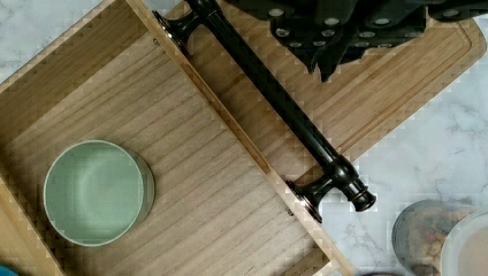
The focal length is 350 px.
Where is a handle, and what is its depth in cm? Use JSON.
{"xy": [276, 98], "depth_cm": 37.0}
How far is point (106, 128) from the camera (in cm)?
43.9
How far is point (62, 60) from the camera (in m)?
0.388
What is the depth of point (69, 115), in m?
0.445
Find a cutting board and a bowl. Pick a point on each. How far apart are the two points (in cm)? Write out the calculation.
Cutting board: pixel (373, 98), depth ≈ 43.4 cm
Bowl: pixel (94, 192), depth ≈ 42.6 cm
Gap in the image plane ≈ 35.5 cm
Depth gap = 43.4 − 42.6 = 0.8 cm
Total distance = √(gap in the image plane² + depth gap²) = √(35.5² + 0.8²) = 35.5 cm
